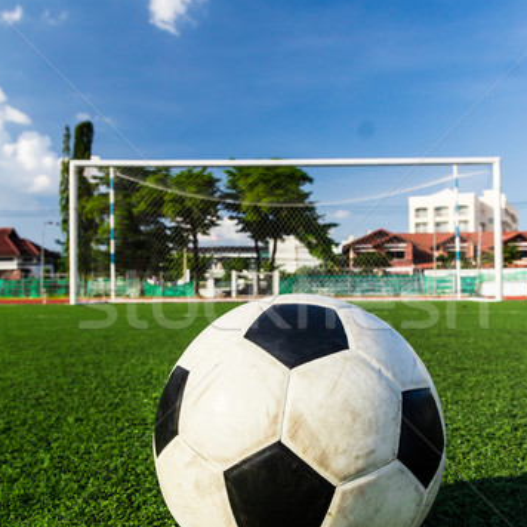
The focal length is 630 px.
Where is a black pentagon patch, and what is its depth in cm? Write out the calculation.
Location: (277, 496)
Edges: (230, 468), (320, 523)
Apparent span = √((320 − 230)² + (523 − 468)²) = 105 px
Physical span ≈ 7.7 cm
Depth = focal length × physical span ÷ apparent span = 630 × 7.7 ÷ 105 = 46.2 cm
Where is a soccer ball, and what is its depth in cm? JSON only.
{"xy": [299, 440], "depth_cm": 46.0}
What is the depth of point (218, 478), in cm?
46.7
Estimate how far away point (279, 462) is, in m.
0.460
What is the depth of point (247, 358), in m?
0.476
